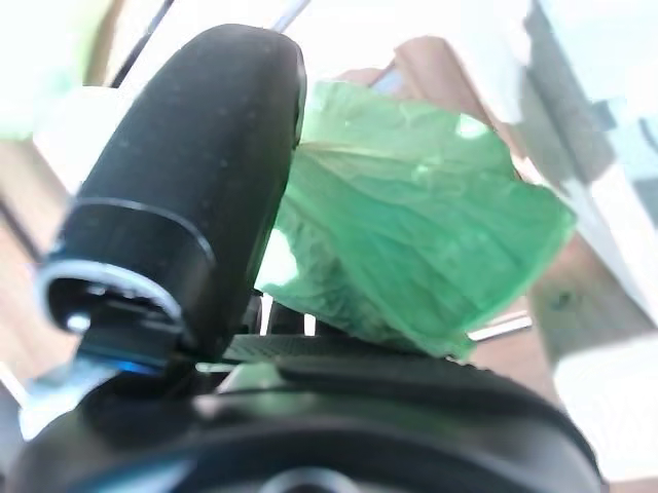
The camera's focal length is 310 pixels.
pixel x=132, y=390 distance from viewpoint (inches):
2.1
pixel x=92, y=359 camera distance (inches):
2.0
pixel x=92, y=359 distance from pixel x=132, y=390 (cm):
0.8
